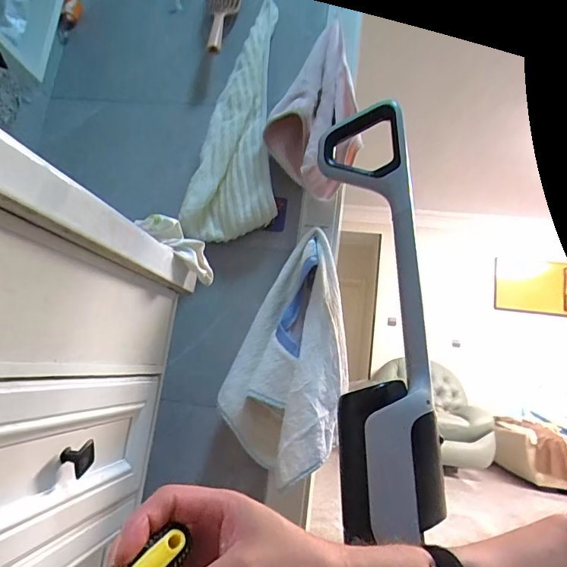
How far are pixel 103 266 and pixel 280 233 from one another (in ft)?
1.370

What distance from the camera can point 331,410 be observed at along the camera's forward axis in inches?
26.54

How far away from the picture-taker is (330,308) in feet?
2.382

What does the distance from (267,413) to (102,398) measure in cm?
32.4

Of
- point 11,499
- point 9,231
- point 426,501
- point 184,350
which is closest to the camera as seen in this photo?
point 9,231

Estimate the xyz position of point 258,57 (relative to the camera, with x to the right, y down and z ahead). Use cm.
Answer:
(-4.7, -42.9, 82.7)

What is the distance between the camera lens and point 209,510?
286mm

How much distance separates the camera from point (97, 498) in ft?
1.563

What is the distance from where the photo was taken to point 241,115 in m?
0.820

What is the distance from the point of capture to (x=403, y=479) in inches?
20.42

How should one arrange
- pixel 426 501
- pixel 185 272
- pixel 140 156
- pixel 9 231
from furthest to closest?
1. pixel 140 156
2. pixel 185 272
3. pixel 426 501
4. pixel 9 231

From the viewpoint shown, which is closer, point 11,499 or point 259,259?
point 11,499

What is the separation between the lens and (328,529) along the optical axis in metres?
1.901

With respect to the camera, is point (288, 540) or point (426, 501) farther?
point (426, 501)

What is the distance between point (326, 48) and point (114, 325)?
64.0cm

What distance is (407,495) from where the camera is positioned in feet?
1.682

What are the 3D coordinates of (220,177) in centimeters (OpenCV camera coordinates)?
(-11.7, -19.5, 80.0)

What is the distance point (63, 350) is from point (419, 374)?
16.51 inches

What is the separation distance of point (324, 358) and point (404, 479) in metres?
0.224

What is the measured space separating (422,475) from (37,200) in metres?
0.499

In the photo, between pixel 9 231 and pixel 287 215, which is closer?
pixel 9 231

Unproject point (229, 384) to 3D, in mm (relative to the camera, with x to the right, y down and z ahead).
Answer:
(-88, 164, 703)

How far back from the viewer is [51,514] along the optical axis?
1.313 ft
